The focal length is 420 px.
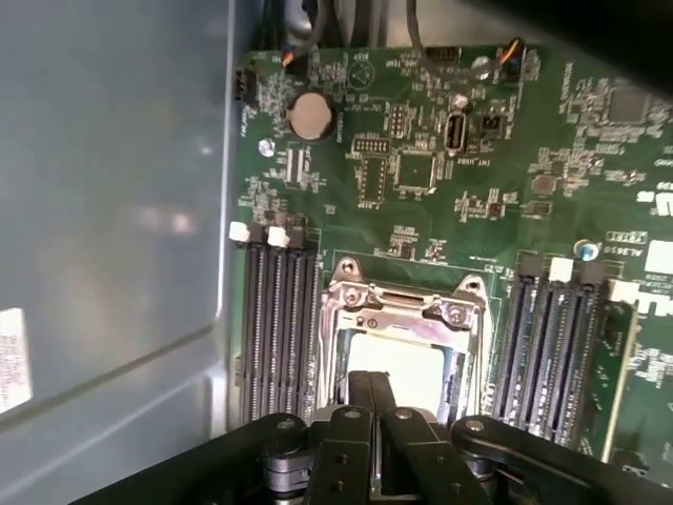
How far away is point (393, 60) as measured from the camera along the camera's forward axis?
0.173 m

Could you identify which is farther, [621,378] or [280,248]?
[280,248]

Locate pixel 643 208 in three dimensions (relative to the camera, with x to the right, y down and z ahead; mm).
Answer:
(112, -18, 151)

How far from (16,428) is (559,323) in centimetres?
19.0

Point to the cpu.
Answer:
(393, 370)

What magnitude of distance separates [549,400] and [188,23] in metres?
0.212

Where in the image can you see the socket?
[405,337]

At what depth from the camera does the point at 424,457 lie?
0.088m

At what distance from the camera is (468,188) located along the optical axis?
6.70 inches

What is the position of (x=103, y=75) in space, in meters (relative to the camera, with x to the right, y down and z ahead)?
(-0.076, -0.059, 0.133)

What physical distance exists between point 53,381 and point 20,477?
29 millimetres

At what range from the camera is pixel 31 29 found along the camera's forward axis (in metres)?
0.110

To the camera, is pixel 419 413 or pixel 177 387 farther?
pixel 177 387

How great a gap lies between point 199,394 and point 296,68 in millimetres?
163

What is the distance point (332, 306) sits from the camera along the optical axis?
193 millimetres

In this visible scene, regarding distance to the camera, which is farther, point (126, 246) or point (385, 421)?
point (126, 246)

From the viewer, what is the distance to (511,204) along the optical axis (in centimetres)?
16.5

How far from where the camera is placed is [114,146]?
5.57 inches

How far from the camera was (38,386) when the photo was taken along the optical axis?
12.8cm
